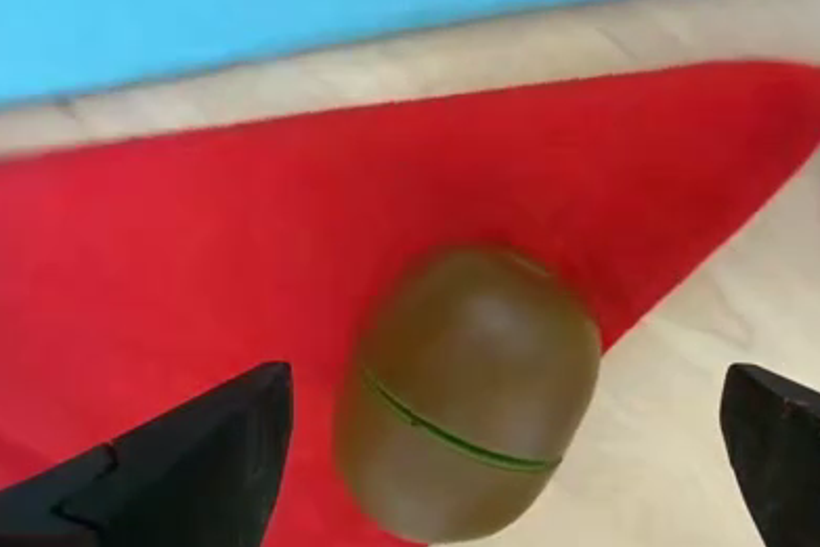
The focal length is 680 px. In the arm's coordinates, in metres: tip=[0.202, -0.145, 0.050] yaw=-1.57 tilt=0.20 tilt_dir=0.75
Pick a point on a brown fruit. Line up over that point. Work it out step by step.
Brown fruit: pixel (466, 392)
Spot straight below the gripper: (517, 368)
Offset right in the image: about -0.009 m
Offset up in the image: about -0.005 m
Image right, in the arm's axes = (cos(yaw), sin(yaw)) = (cos(-1.57), sin(-1.57)) = (0.001, -1.000)
Image up, in the arm's axes = (-sin(yaw), cos(yaw)) = (1.000, 0.001)
Move = offset right * image right + offset up * image up = -0.009 * (0.001, -1.000) + (-0.005) * (1.000, 0.001) = (-0.005, 0.009) m
Target = tip + move = (0.202, -0.145) + (-0.005, 0.009) = (0.197, -0.136) m
Length of the move = sqrt((-0.005)^2 + 0.009^2) = 0.010 m
Lined up already (within 0.02 m)? 0.010 < 0.02, so yes
